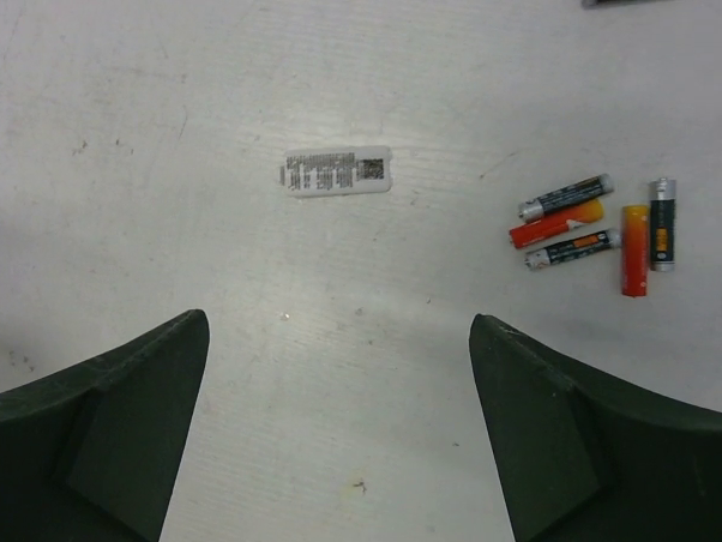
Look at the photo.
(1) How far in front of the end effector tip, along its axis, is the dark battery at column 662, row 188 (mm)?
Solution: ~82 millimetres
